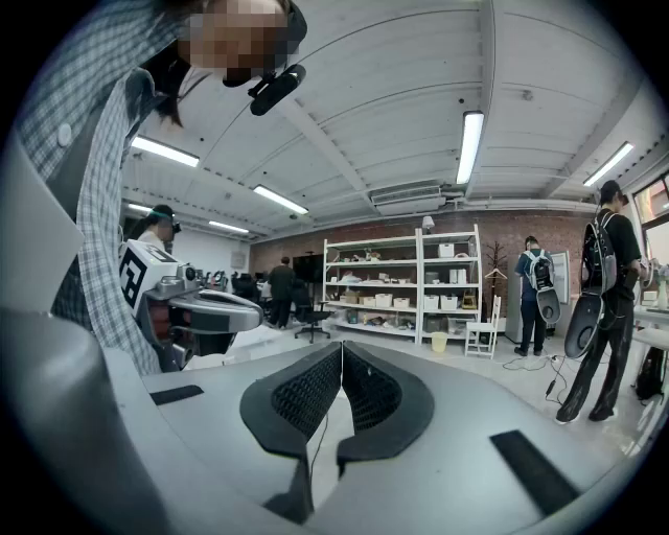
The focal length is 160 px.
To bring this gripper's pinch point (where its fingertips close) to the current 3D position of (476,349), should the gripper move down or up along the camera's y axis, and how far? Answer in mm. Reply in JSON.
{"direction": "down", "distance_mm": 1197}

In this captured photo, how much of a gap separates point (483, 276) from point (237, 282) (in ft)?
19.410

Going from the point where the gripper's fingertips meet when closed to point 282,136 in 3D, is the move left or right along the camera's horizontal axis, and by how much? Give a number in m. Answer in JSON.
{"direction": "left", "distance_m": 0.757}

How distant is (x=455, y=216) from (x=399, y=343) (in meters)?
2.691

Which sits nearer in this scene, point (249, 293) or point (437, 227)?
point (437, 227)

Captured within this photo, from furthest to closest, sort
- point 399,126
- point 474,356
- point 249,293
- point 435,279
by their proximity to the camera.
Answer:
point 249,293
point 435,279
point 474,356
point 399,126

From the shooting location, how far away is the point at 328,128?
154.8 centimetres

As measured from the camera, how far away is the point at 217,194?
2.859 meters

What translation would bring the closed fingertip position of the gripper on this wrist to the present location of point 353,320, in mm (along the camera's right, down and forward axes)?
(240, 1022, 3011)

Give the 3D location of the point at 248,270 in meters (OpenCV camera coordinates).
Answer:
(-3.718, 0.114, 5.743)

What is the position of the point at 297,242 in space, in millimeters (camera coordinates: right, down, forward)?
(-1400, -758, 4812)

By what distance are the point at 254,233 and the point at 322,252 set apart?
9.447 ft

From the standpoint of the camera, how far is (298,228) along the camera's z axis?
4817 mm

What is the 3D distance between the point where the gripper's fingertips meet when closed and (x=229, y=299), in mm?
162

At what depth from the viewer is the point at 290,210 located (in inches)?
154.08

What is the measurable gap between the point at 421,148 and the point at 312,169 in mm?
1700

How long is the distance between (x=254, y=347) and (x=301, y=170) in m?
2.636

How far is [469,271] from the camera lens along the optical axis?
8.293 ft

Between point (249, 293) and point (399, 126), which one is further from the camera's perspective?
point (249, 293)

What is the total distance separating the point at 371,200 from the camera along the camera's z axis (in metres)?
2.994

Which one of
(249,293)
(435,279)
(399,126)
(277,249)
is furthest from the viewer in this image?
(277,249)

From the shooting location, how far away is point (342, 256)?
12.838 feet

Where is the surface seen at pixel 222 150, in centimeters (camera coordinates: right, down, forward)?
(-174.7, -169.2, 166.9)

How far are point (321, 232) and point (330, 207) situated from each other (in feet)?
2.801

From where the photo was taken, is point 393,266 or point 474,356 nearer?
point 474,356

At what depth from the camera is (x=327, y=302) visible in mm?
3129

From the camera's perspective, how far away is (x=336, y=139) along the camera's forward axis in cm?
173.6
